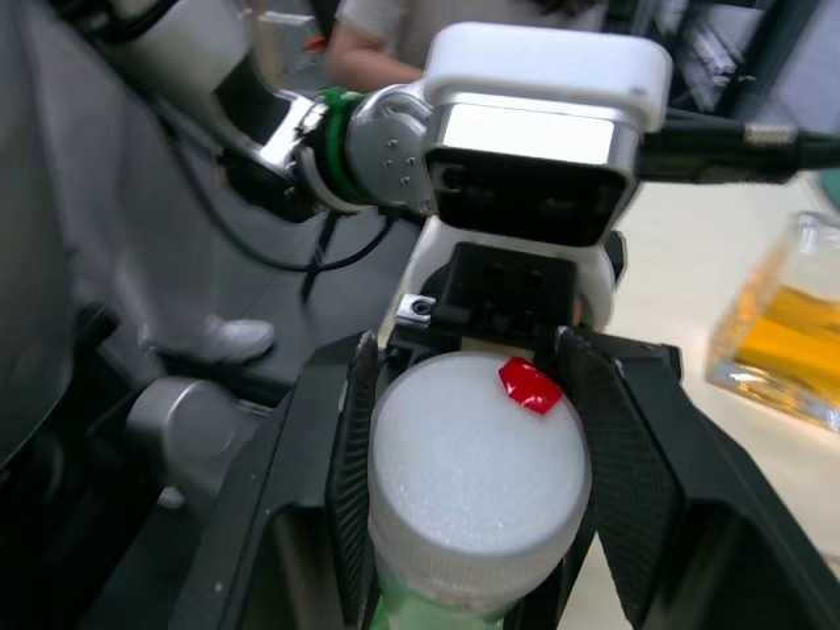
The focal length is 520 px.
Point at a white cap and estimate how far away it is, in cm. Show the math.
Pixel: (482, 479)
Endpoints: (370, 472), (589, 490)
Apparent span = sqrt((589 - 370)**2 + (490 - 472)**2) = 220 px
Real span ~ 3.5 cm
Depth = focal length * real span / apparent span = 520 * 3.5 / 220 = 8.3 cm
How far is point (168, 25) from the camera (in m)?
0.24
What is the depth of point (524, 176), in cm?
9.7
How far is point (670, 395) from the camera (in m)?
0.07
